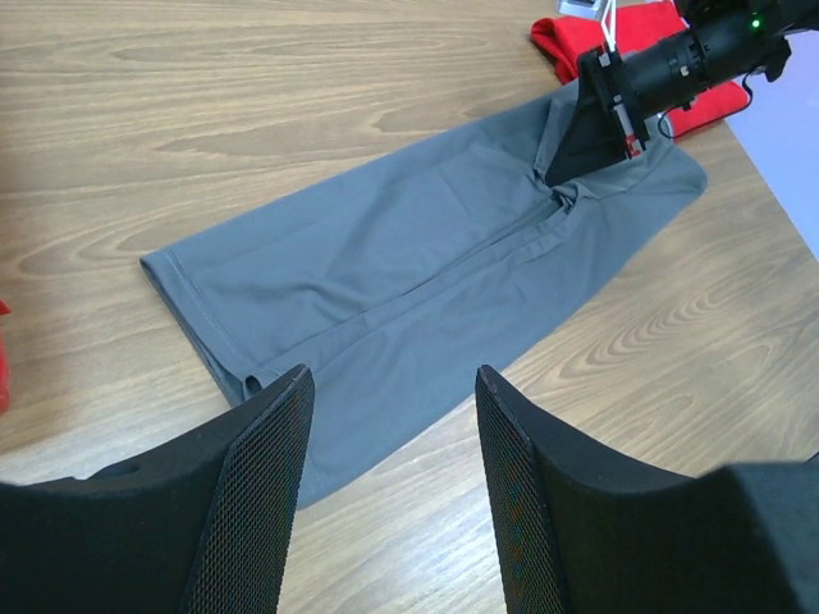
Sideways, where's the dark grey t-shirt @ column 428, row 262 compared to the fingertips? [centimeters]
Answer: 1.9 centimeters right.
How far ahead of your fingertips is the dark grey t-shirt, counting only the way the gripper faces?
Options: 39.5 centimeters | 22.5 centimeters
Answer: 22.5 centimeters
